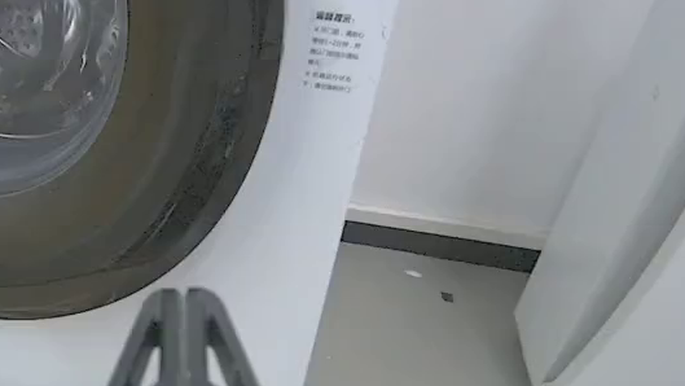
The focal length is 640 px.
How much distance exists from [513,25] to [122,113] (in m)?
0.635

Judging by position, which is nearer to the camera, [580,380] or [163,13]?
[163,13]

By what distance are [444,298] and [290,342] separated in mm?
524

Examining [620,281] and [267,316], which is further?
[620,281]

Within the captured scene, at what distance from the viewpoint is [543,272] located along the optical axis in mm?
891

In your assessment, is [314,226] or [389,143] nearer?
[314,226]

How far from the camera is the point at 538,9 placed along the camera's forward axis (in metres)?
0.904

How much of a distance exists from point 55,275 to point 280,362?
0.202 metres

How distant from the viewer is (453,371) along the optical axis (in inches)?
34.39

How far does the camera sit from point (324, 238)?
46.8cm

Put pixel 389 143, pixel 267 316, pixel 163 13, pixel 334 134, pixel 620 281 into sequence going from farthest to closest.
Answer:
pixel 389 143, pixel 620 281, pixel 267 316, pixel 334 134, pixel 163 13

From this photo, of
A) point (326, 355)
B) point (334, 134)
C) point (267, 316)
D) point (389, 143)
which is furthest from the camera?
point (389, 143)

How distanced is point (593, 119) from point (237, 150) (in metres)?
0.701

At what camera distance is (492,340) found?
94.5 centimetres

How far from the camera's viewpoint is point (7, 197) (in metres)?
0.450

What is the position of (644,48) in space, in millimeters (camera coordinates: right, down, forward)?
(288, -139, 741)

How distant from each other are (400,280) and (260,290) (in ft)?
1.833

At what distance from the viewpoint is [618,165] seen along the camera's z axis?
0.749 metres

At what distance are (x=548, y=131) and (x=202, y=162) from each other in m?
0.684

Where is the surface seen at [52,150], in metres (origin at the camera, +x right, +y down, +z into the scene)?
(-0.219, -0.036, 0.460)

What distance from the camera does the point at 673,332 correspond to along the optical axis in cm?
70.4

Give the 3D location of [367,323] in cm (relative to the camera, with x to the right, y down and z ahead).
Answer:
(3.4, 18.4, 92.5)

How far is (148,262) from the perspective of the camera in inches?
17.06
